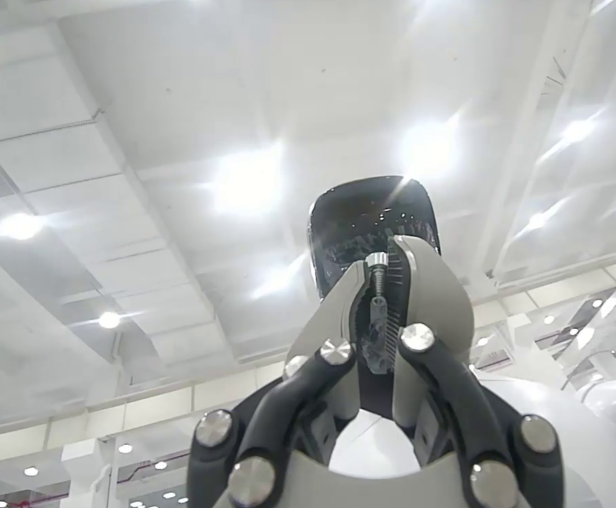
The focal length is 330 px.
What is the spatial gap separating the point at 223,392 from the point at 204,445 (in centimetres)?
446.3

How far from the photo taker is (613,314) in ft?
13.06

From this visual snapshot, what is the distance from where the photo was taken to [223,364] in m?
4.43

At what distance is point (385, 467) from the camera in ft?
0.83

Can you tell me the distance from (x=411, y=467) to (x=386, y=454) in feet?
0.09

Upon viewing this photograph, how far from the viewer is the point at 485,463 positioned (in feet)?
0.18

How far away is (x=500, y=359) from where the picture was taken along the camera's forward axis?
172.96 inches

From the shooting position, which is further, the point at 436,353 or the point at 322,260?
the point at 322,260

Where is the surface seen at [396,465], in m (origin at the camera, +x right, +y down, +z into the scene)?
(0.072, 0.171, 0.251)

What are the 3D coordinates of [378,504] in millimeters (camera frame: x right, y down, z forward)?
(12, 44, 55)

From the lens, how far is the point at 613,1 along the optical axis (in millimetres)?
2121

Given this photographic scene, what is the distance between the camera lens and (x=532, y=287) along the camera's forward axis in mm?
4204

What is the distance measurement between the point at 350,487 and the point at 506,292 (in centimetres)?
511.8

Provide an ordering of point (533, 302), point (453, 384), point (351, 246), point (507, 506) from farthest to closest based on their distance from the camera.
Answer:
point (533, 302), point (351, 246), point (453, 384), point (507, 506)

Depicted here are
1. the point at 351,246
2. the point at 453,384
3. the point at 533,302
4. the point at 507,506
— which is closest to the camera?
the point at 507,506

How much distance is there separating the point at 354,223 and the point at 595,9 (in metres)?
3.47

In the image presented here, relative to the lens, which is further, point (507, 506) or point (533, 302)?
point (533, 302)

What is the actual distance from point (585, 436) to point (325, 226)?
30.8cm

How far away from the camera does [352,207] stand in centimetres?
35.8

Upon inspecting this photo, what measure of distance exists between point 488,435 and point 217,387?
454.0 cm

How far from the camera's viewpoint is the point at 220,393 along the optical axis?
4116 millimetres

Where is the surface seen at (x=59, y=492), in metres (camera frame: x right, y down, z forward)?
(-3.311, 3.146, 4.558)

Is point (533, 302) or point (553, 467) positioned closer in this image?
point (553, 467)
